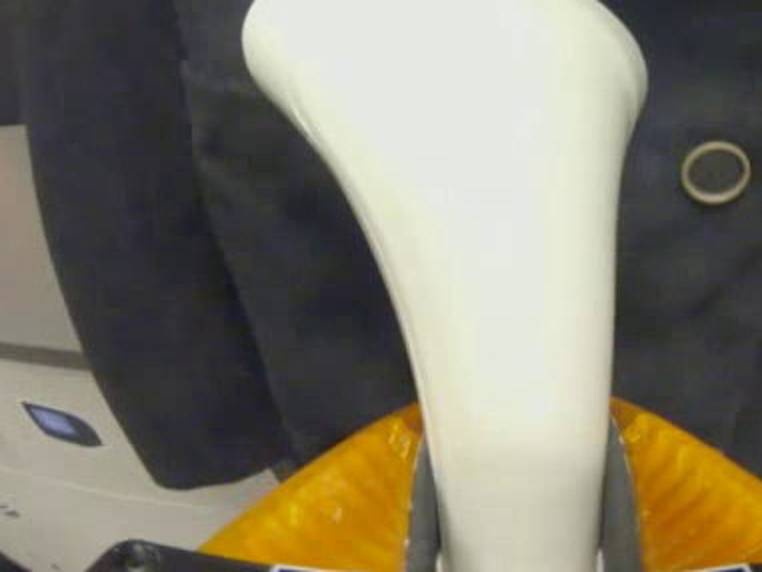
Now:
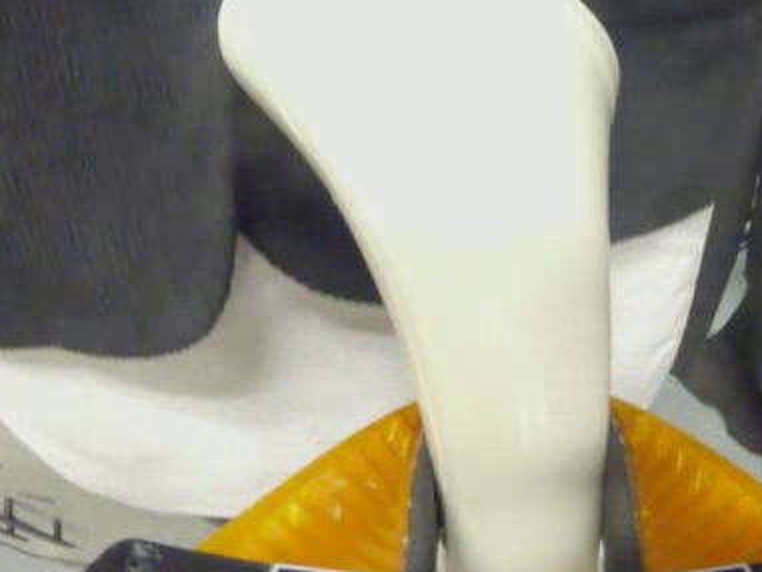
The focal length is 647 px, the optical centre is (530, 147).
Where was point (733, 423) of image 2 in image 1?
out of view
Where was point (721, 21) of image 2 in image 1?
out of view
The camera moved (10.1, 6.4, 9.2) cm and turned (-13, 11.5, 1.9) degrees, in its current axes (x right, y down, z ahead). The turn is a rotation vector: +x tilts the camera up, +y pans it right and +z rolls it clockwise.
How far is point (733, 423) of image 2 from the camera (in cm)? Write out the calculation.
Same point in image 1: out of view, so can't triangulate
Depth by eye: about 101.2 cm
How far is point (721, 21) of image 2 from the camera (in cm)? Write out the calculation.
Same point in image 1: out of view, so can't triangulate
Depth by eye: about 18.8 cm
